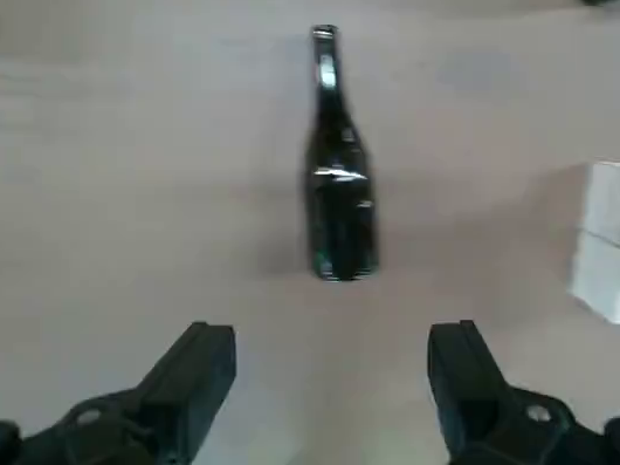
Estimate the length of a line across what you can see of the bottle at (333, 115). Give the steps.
Real span: about 29.3 cm
Opposite edges: (327, 24), (346, 280)
Span in the image = sqrt((346 - 327)^2 + (280 - 24)^2) = 257 px
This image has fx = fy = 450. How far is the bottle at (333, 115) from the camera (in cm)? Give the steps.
Depth = focal length * real span / span in the image = 450 * 29.3 / 257 = 51.3 cm
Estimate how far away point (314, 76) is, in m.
0.56
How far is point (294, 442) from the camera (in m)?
0.65
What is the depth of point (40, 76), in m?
0.52
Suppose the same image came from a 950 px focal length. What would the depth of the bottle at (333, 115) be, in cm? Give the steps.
Depth = focal length * real span / span in the image = 950 * 29.3 / 257 = 108.3 cm
